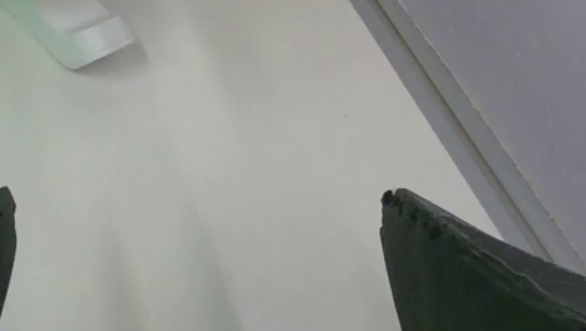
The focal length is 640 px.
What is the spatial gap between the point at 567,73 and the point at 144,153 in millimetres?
231

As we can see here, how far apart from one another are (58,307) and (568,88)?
0.284 m

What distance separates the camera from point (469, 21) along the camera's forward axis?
0.415 metres

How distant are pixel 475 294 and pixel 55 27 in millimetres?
233

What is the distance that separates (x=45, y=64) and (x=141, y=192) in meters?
0.083

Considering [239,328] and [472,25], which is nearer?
[239,328]

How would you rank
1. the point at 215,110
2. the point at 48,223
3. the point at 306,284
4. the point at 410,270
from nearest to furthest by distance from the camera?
the point at 410,270 < the point at 48,223 < the point at 306,284 < the point at 215,110

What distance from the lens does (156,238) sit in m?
0.256

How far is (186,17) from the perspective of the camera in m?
0.339

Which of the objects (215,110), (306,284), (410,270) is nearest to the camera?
(410,270)

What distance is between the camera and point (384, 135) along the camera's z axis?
0.332 m

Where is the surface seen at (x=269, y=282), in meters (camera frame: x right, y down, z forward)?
(-0.010, 0.047, 0.261)

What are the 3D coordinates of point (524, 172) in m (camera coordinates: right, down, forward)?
(0.128, 0.003, 0.381)

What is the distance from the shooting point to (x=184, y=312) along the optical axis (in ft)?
0.793

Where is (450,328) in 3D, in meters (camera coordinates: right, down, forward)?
(0.026, 0.027, 0.114)

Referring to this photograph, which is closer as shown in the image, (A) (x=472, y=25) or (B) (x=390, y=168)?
(B) (x=390, y=168)

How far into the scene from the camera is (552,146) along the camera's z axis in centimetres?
37.8

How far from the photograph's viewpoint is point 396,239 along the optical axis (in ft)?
0.468

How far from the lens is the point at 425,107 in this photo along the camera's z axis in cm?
36.3

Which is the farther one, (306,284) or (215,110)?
(215,110)

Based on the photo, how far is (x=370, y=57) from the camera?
1.197ft

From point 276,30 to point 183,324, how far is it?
0.180 meters

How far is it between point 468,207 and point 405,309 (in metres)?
0.191
